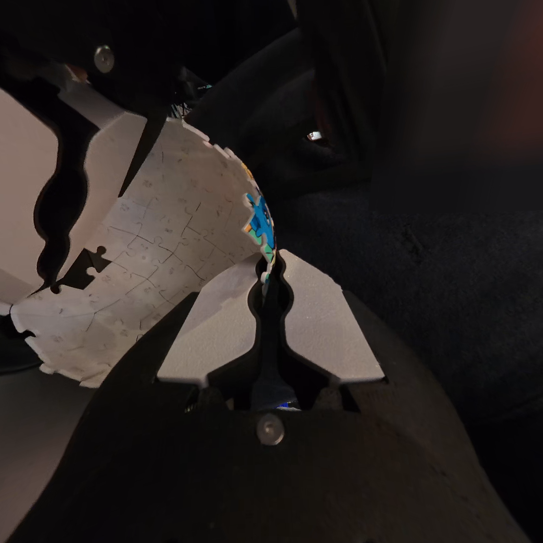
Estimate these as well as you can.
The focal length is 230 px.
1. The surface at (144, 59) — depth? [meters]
That's 0.066 m.
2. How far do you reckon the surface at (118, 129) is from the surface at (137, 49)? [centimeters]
Around 2.9 cm, point to point.
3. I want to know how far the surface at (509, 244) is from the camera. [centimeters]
Maybe 15.6 cm.
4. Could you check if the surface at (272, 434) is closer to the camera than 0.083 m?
Yes.
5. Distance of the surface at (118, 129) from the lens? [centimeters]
Looks like 8.2 cm.
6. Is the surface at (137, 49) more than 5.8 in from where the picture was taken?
No.
